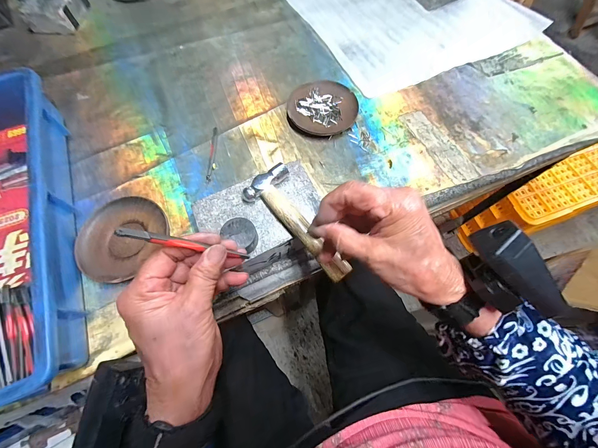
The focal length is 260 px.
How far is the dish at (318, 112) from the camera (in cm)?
44.1
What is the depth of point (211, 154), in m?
0.406
